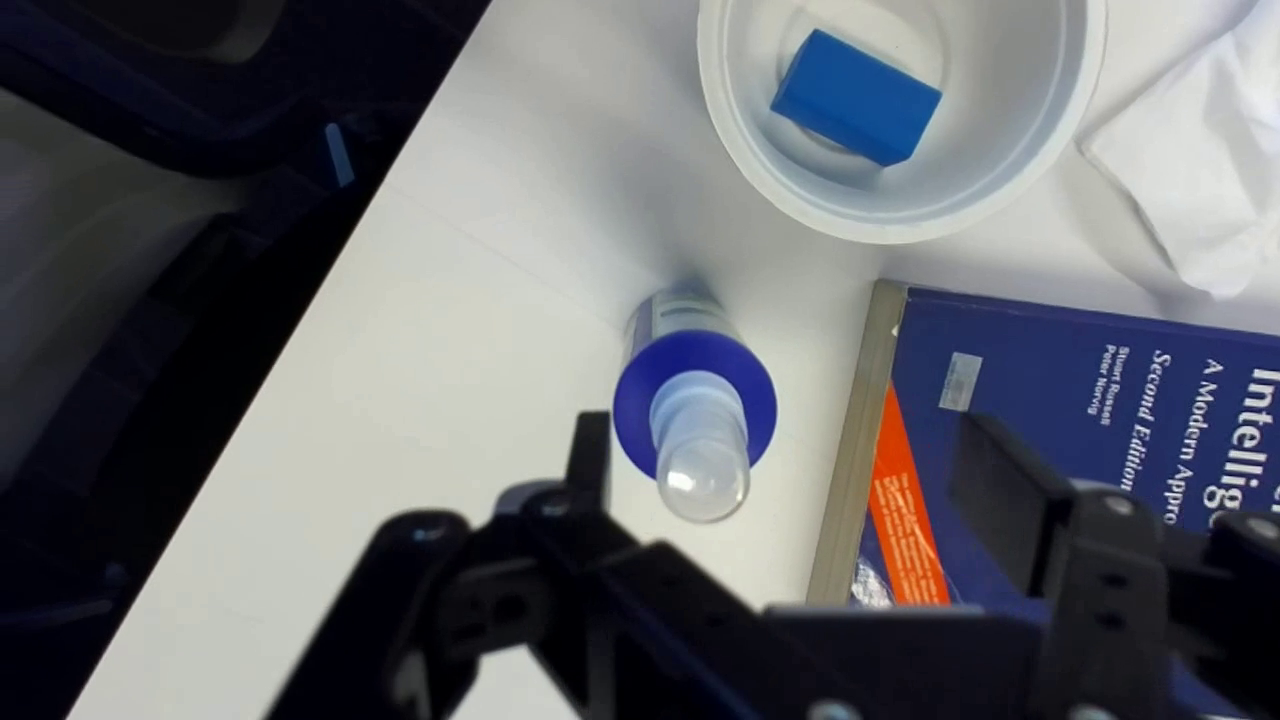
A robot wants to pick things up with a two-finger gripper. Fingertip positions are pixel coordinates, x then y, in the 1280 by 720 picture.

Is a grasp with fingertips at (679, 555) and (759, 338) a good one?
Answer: Yes

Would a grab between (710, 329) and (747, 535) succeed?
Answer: Yes

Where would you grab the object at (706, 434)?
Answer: [[571, 436], [821, 395]]

